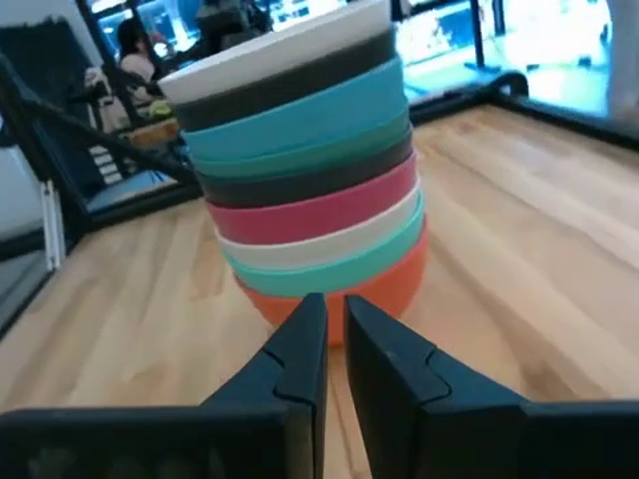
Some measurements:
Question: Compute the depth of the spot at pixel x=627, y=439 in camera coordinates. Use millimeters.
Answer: 37 mm

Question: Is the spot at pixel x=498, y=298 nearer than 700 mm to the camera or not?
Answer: yep

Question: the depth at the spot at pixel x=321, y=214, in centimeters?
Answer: 24.1 cm

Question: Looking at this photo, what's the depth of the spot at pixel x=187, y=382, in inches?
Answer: 13.3 in

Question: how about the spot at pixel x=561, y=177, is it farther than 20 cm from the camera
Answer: yep

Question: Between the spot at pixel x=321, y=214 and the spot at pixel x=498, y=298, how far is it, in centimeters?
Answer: 16.7 cm

